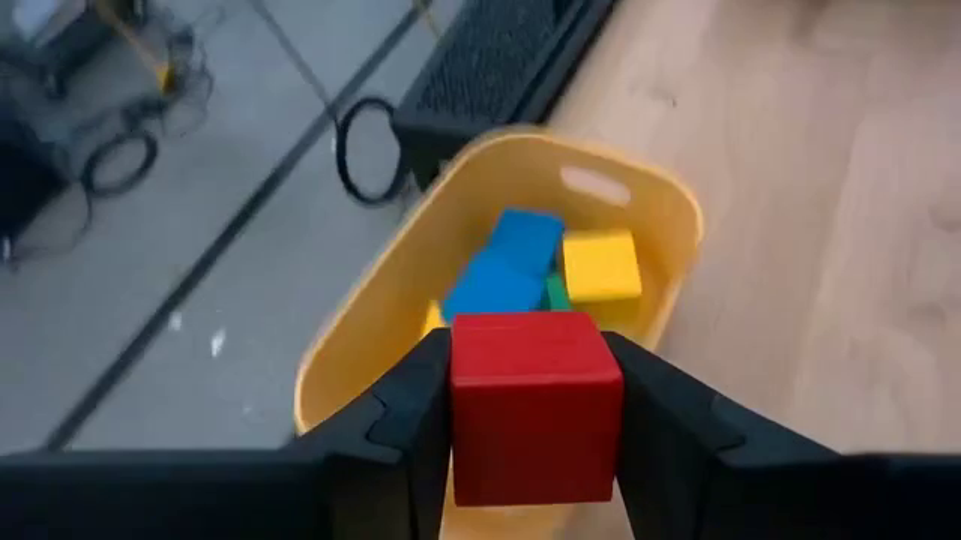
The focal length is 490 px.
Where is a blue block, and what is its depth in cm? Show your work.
Pixel: (529, 231)
Edge pixels: (494, 229), (556, 250)
Size in pixels = sqrt((556 - 494)^2 + (250 - 229)^2) = 65 px
Real size: about 2.9 cm
Distance = focal length * real size / size in pixels = 490 * 2.9 / 65 = 21.9 cm
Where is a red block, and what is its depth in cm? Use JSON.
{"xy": [535, 372], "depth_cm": 8.4}
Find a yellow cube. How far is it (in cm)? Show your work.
Pixel: (602, 275)
Edge pixels: (565, 267), (637, 264)
Size in pixels = sqrt((637 - 565)^2 + (267 - 264)^2) = 72 px
Real size: about 2.9 cm
Distance = focal length * real size / size in pixels = 490 * 2.9 / 72 = 19.7 cm
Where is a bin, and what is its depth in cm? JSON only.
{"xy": [521, 170], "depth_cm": 21.8}
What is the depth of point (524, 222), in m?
0.214
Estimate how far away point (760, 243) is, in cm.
22.5
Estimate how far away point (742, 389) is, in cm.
19.6
